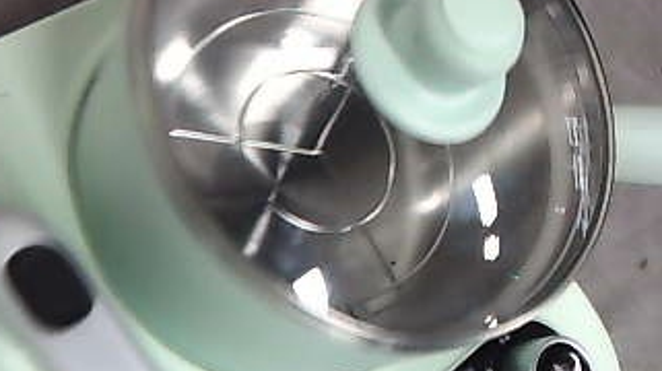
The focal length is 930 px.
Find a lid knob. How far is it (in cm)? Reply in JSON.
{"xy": [436, 40], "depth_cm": 24.1}
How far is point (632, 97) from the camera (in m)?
0.533
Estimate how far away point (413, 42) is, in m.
0.246
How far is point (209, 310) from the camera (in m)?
0.276
